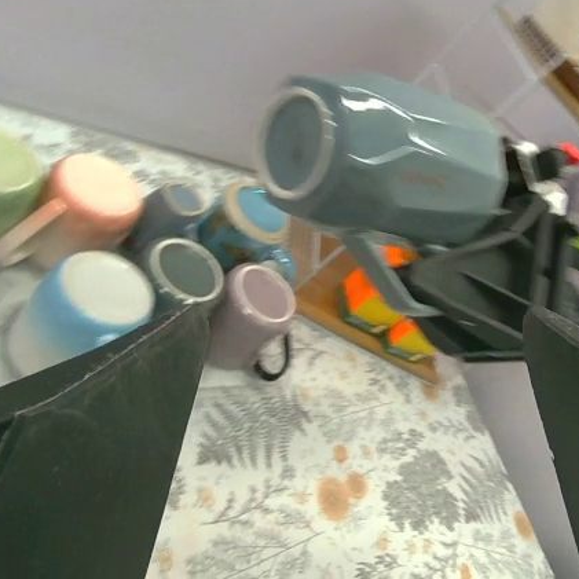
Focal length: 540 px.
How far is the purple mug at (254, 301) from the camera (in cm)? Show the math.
True size: about 11.4 cm
Endpoints: (247, 368), (258, 264)
Size in the image = sqrt((258 - 247)^2 + (368 - 264)^2) = 105 px
Distance = focal length * true size / size in the image = 540 * 11.4 / 105 = 58.6 cm
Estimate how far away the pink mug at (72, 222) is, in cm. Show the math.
True size: about 11.5 cm
Endpoints: (41, 264), (118, 164)
Size in the image = sqrt((118 - 41)^2 + (264 - 164)^2) = 126 px
Distance = focal length * true size / size in the image = 540 * 11.5 / 126 = 49.3 cm
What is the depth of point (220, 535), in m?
0.473
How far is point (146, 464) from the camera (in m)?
0.111
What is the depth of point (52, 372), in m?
0.095
